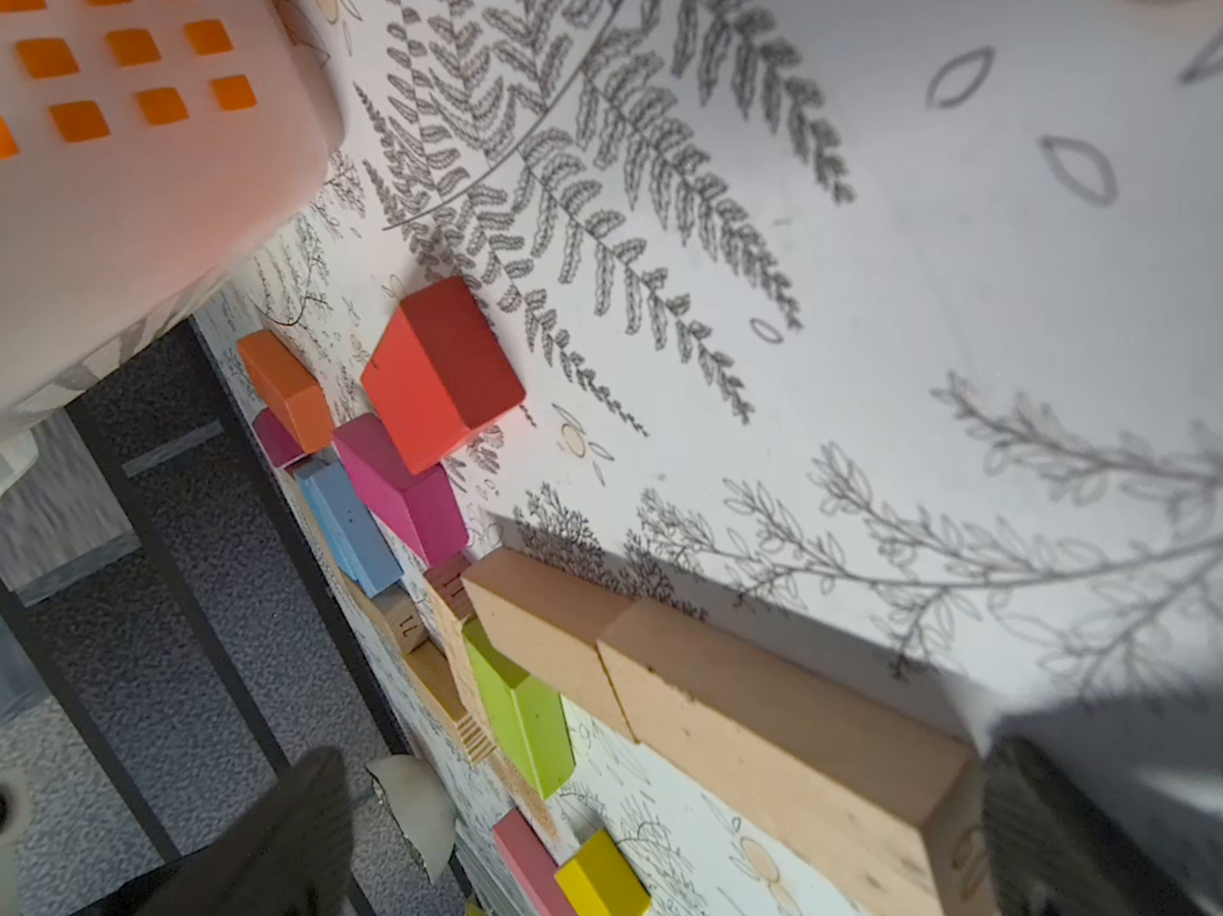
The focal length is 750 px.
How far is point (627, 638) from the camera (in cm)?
14.9
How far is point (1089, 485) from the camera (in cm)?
7.4
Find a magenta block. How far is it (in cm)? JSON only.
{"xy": [409, 501], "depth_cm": 22.9}
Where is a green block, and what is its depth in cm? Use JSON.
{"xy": [528, 732], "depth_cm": 23.8}
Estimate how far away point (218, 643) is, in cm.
62.8
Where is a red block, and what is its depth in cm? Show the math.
Location: (439, 375)
Opposite edges: (399, 307), (471, 439)
Size in the image = sqrt((471 - 399)^2 + (439 - 307)^2) = 150 px
Physical size: about 3.0 cm
Distance from the camera = focal length * physical size / size in the image = 750 * 3.0 / 150 = 15.0 cm
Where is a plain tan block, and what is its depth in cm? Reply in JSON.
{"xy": [853, 783], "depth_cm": 10.4}
